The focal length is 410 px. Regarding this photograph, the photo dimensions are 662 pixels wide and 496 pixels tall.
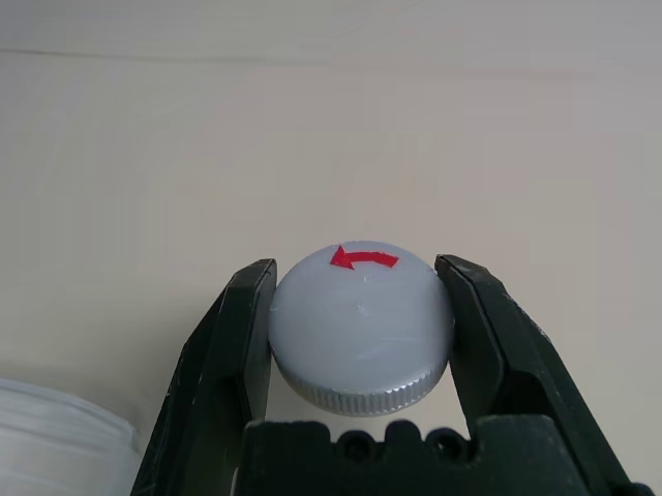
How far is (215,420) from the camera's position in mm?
74

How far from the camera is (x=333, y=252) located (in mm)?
124

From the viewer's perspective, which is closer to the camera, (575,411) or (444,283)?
(575,411)

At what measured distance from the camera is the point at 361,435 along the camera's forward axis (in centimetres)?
6.3

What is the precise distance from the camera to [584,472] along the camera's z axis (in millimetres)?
60

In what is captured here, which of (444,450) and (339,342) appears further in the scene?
(339,342)

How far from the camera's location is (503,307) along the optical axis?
9.3cm

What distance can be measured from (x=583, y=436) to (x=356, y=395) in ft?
0.145

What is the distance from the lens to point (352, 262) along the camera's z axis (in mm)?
120

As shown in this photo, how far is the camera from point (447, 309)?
108 mm

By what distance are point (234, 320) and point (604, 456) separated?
0.233 ft

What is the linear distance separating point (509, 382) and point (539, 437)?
0.73 inches

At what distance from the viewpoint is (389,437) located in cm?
6.2

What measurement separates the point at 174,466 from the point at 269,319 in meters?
0.050

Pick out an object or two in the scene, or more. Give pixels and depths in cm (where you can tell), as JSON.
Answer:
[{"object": "box", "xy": [52, 435]}, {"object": "round grey cap", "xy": [362, 331], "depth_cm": 10.1}]

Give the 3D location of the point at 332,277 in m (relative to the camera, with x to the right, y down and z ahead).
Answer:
(0.002, 0.009, 0.115)

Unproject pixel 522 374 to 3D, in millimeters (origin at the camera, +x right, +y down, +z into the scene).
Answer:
(37, 24, 76)
